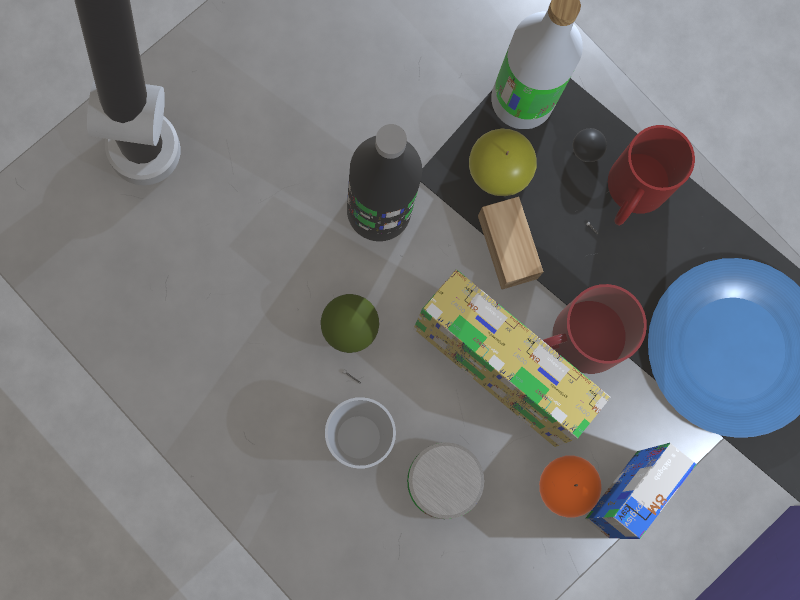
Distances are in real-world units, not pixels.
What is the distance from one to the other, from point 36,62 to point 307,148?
3.586ft

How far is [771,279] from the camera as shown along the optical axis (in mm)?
1649

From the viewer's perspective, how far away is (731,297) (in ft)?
5.42

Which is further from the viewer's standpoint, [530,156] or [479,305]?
[530,156]

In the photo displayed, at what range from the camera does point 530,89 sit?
153.3 centimetres

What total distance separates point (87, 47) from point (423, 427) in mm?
572

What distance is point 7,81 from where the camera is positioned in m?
2.56

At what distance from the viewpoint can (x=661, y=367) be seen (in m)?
1.62

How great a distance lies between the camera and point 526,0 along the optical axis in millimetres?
1706

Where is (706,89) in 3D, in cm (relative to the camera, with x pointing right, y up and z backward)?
(57.2, 39.3, -263.0)

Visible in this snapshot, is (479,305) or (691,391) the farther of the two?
(691,391)

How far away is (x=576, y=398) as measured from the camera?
1.48 meters

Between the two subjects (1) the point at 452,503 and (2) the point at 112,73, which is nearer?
(2) the point at 112,73

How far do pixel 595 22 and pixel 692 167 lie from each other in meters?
1.14

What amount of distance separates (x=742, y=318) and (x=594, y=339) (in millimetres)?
177

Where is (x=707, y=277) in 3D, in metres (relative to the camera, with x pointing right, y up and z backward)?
(0.359, 0.026, -1.646)

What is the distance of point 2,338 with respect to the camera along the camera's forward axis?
2484 millimetres
